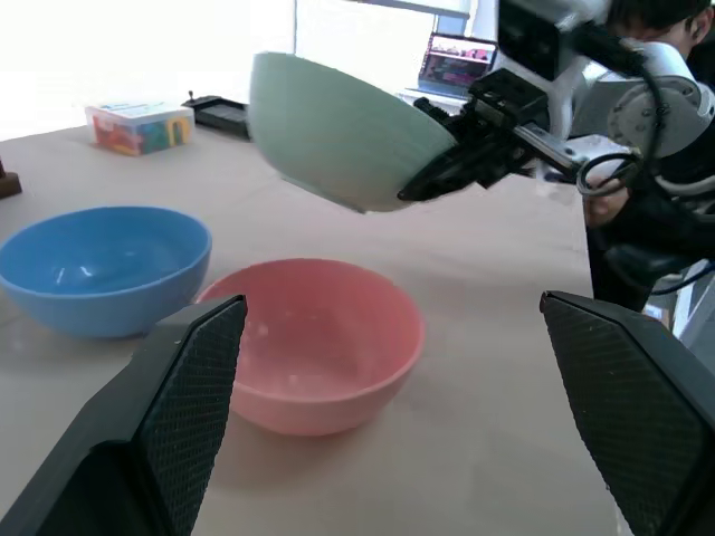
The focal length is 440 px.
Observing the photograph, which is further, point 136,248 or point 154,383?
point 136,248

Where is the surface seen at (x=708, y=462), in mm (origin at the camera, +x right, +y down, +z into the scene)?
(45, 25, 56)

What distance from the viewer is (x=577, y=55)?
0.26 metres

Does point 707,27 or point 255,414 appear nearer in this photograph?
point 255,414

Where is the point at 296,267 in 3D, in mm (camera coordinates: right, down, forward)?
(-41, -2, 299)

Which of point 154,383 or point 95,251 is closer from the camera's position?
point 154,383

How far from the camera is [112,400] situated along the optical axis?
6.2 cm

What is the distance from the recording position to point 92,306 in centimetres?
25.7

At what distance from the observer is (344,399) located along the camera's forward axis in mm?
203

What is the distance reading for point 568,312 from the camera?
0.300ft

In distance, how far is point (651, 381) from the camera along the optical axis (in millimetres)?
64

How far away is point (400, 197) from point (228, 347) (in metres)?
0.22

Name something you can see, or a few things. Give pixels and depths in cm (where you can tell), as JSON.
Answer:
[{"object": "blue bowl", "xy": [102, 262], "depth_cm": 35.5}, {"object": "green bowl", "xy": [335, 128]}, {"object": "tan table", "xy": [504, 367]}, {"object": "pink bowl", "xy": [318, 356], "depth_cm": 29.4}]

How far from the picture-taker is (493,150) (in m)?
0.27

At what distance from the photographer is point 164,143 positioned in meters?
0.66

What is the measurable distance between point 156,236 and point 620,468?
14.23 inches

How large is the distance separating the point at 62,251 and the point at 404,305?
268mm

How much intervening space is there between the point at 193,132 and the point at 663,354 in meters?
0.81
